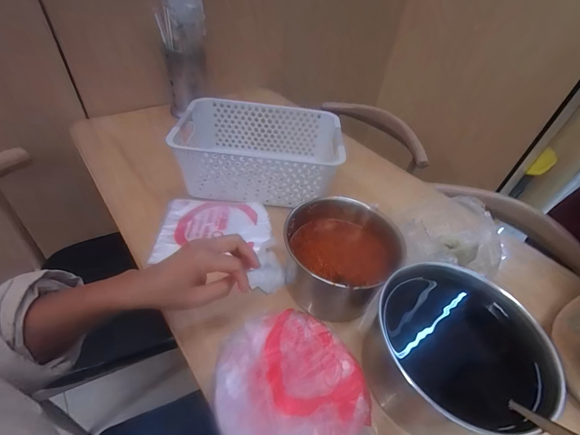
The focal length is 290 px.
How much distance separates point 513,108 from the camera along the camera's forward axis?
1011mm

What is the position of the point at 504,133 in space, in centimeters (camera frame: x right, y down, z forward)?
(76.8, -30.1, 104.1)

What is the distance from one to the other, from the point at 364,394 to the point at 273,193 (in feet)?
1.162

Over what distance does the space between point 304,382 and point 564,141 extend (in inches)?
68.50

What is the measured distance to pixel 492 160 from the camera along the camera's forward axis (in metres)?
1.065

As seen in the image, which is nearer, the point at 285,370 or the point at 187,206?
the point at 285,370

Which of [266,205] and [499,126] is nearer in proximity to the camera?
[266,205]

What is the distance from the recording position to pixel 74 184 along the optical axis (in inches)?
30.32

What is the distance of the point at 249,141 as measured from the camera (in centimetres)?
66.0

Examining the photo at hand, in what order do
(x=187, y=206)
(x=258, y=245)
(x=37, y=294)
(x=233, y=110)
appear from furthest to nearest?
(x=233, y=110) → (x=187, y=206) → (x=258, y=245) → (x=37, y=294)

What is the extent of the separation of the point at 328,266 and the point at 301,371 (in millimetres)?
152

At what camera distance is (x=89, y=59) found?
0.759m

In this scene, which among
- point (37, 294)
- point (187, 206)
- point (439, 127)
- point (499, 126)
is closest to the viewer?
point (37, 294)

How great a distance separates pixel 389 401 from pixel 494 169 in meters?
1.039

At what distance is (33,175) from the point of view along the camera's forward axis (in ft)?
2.440

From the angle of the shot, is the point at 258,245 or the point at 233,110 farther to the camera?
the point at 233,110

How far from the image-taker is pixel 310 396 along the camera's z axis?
271 mm

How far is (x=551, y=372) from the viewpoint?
0.898 ft

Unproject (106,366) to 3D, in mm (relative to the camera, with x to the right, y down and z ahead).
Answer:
(-388, 315, 613)

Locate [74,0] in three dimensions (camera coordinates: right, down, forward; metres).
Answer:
(-0.422, -0.426, 0.570)

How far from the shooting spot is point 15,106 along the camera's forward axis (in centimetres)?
59.2

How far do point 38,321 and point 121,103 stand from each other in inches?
31.28

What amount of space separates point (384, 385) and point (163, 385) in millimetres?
833
